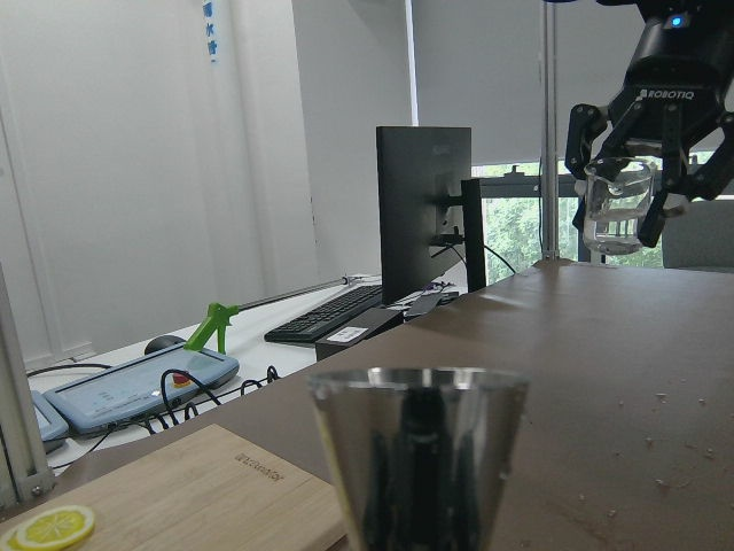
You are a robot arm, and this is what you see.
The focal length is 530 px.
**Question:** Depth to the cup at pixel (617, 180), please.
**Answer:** 38.6 cm

